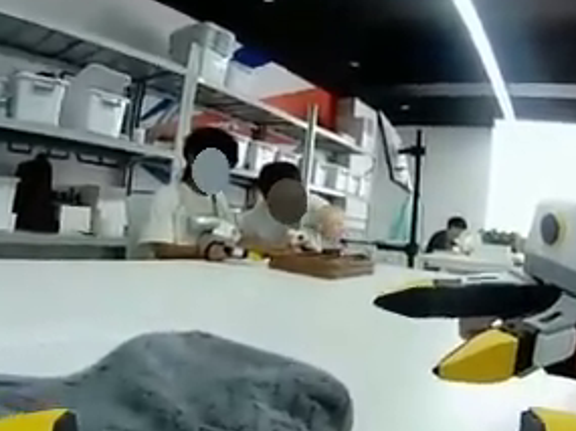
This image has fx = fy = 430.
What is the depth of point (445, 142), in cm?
594.3
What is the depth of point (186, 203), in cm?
177.9
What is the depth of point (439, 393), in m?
0.427
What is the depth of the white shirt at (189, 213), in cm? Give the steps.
Real size ≈ 37.4 cm
Edges: (148, 213), (233, 213)
Size in the image = 233 - 148 = 85 px
Depth = focal length × real size / size in the image = 430 × 37.4 / 85 = 189.2 cm
